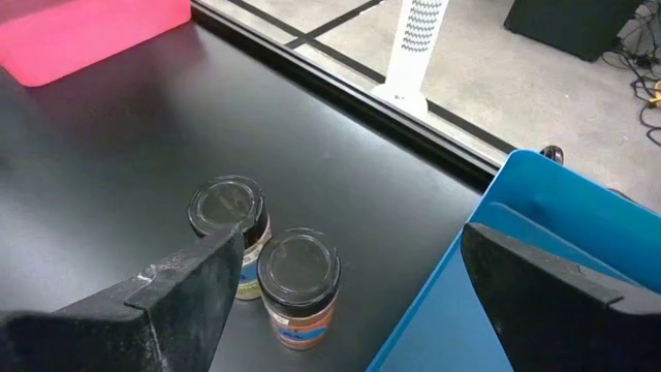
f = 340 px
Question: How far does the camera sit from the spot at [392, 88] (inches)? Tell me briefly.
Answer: The spot at [392, 88] sits 61.9 inches from the camera.

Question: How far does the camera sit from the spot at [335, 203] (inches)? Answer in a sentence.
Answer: From the lens, the spot at [335, 203] is about 12.7 inches away.

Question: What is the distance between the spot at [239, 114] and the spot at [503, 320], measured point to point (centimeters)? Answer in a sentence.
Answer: The segment joining the spot at [239, 114] and the spot at [503, 320] has a length of 35.5 centimeters.

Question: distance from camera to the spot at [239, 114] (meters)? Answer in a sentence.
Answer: From the lens, the spot at [239, 114] is about 0.388 meters away.

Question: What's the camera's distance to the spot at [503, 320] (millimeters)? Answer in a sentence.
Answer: Looking through the camera, the spot at [503, 320] is about 87 millimeters away.

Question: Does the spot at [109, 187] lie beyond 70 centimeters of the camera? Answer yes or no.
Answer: no

